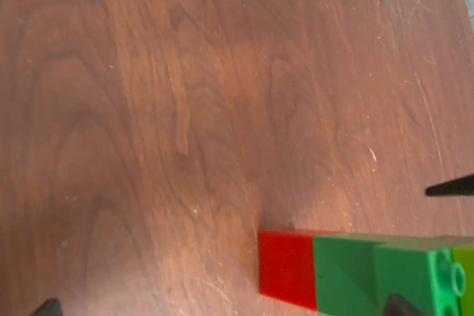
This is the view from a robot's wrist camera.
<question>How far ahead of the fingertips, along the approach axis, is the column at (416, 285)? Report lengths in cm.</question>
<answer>approx. 0.8 cm</answer>
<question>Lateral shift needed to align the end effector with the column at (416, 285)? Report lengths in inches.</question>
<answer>right: 2.4 in</answer>
